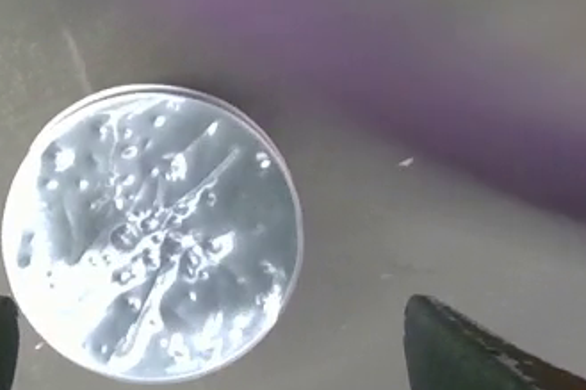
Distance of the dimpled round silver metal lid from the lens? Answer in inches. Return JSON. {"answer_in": 7.6}
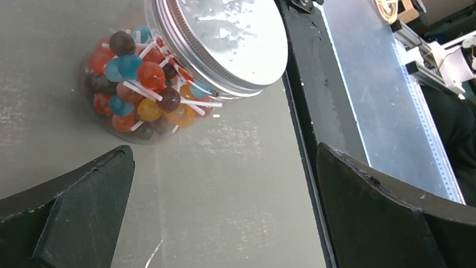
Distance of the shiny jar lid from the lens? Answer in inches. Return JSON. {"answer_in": 6.0}
